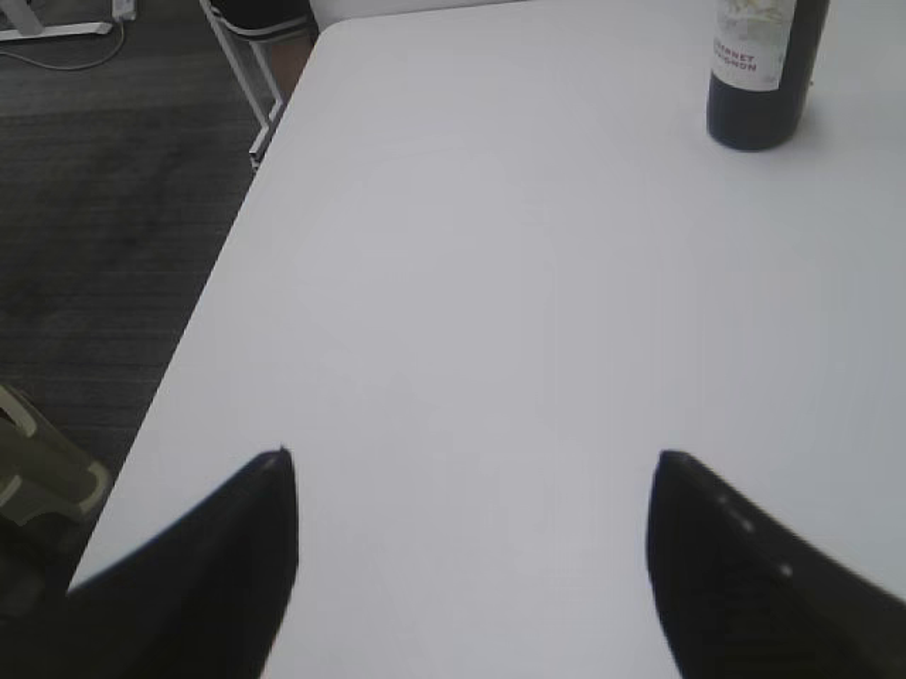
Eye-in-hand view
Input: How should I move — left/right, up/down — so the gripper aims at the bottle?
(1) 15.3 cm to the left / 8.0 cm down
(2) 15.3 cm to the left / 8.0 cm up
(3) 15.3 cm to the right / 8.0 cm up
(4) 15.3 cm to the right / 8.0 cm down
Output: (3) 15.3 cm to the right / 8.0 cm up
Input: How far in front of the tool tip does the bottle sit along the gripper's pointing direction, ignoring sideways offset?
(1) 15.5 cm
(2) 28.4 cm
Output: (2) 28.4 cm
